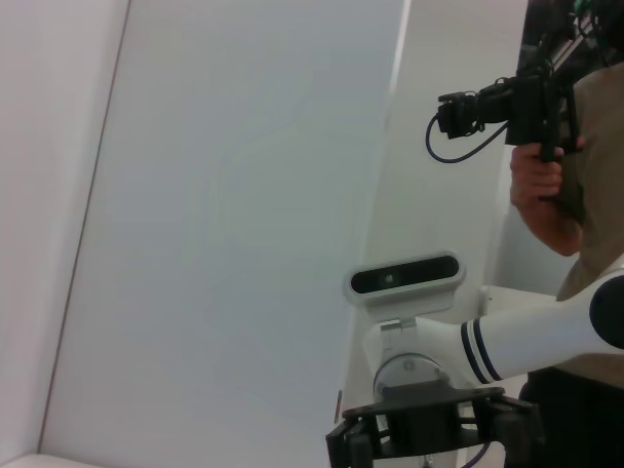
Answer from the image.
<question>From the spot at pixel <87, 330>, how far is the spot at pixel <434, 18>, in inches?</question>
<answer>59.2 inches</answer>
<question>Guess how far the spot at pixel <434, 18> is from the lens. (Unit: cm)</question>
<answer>193.2 centimetres</answer>
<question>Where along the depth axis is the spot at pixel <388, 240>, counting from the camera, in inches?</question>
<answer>72.4 inches</answer>
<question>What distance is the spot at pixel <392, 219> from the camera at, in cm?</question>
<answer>184.3 centimetres</answer>
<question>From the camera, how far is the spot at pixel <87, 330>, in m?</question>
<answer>0.850 metres</answer>
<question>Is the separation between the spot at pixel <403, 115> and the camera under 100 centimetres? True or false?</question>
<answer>false</answer>
